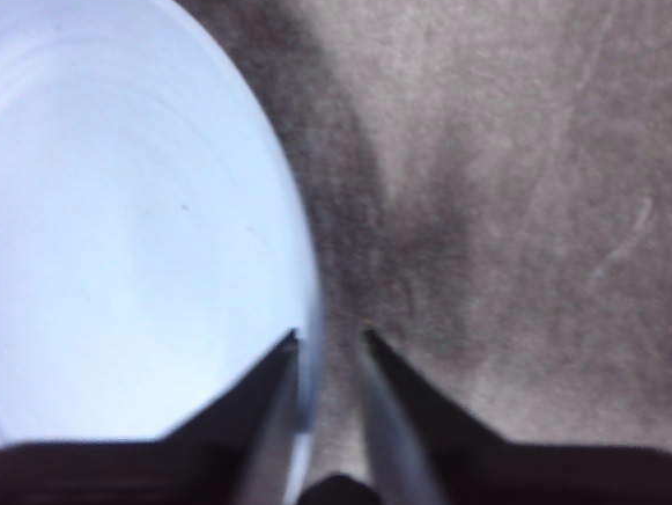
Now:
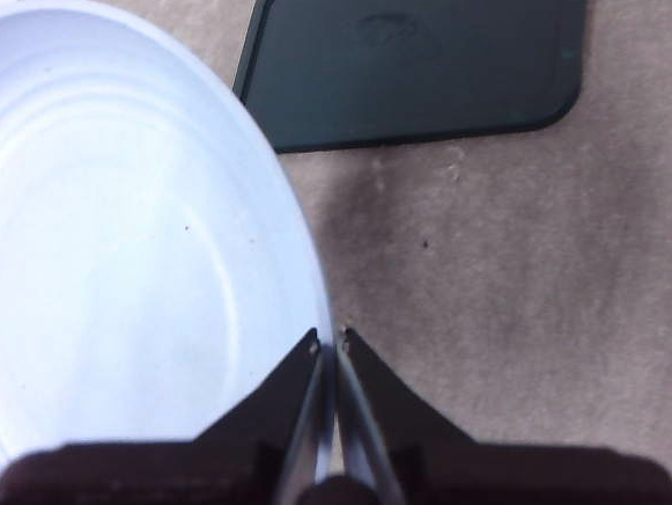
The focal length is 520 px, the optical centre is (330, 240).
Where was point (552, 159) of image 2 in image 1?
out of view
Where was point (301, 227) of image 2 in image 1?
moved
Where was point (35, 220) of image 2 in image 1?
out of view
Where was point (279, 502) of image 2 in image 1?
on the gripper
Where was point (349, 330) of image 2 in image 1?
on the gripper
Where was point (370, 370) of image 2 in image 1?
on the gripper
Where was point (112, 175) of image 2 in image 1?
out of view
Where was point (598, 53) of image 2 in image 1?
out of view
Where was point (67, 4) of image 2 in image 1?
out of view
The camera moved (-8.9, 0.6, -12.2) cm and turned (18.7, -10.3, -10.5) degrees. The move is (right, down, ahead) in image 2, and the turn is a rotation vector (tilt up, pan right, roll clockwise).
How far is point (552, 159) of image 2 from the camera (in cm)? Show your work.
Match in image 1: out of view, so can't triangulate
Depth ~ 28.3 cm
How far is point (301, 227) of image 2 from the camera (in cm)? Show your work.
Match in image 1: it moved, so can't triangulate
Depth ~ 13.1 cm
